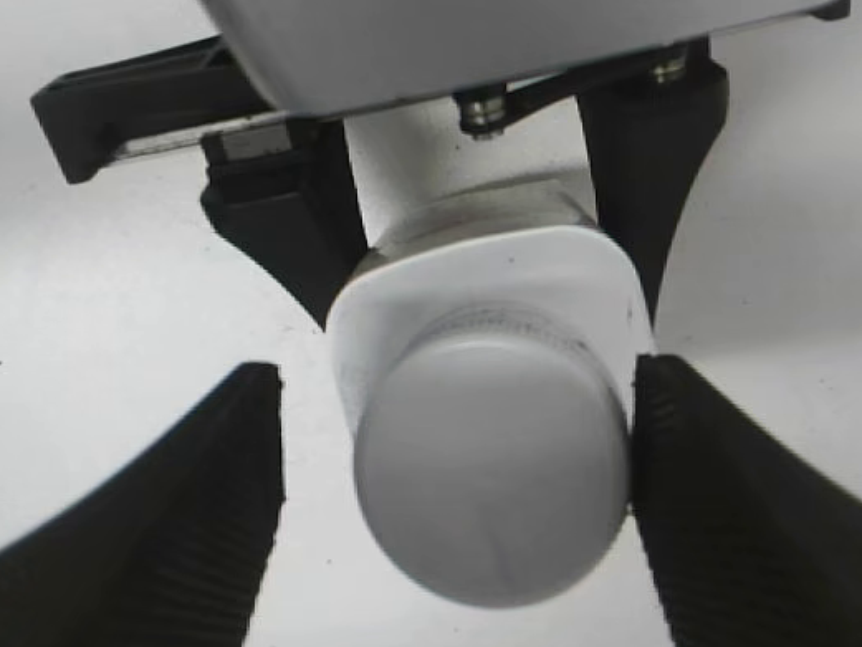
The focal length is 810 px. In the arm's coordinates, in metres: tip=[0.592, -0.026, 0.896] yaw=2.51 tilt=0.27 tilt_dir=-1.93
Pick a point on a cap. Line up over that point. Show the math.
Cap: pixel (485, 490)
Spot straight below the gripper: (458, 422)
Offset right in the picture ≈ 0.004 m
Offset up in the picture ≈ -0.006 m
Picture right, in the arm's axes = (cos(yaw), sin(yaw)) = (cos(2.51), sin(2.51)) = (-0.807, 0.590)
Picture up, in the arm's axes = (-sin(yaw), cos(yaw)) = (-0.590, -0.807)
Move = offset right × picture right + offset up × picture up = 0.004 × (-0.807, 0.590) + (-0.006) × (-0.590, -0.807) = (0.000, 0.007) m
Target = tip + move = (0.592, -0.026) + (0.000, 0.007) = (0.592, -0.019) m
Length of the move = √(0.000² + 0.007²) = 0.007 m
Lined up to begin with (within 0.02 m)? 0.007 < 0.02, so yes
